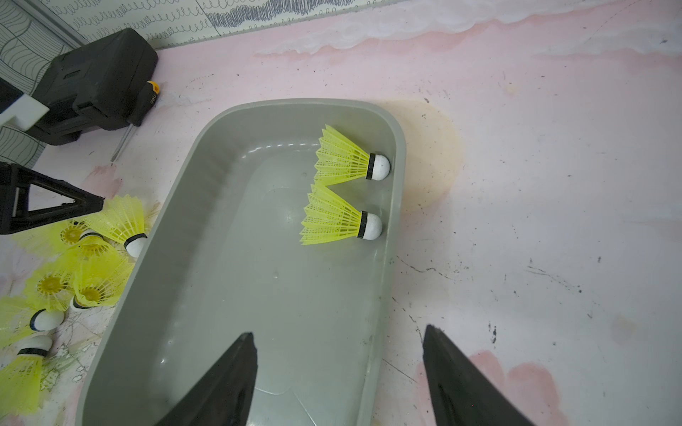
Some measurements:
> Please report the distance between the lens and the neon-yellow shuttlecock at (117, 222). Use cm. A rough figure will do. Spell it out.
Thirty-two centimetres
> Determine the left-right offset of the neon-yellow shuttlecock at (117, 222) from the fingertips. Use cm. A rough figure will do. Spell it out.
Thirty centimetres left
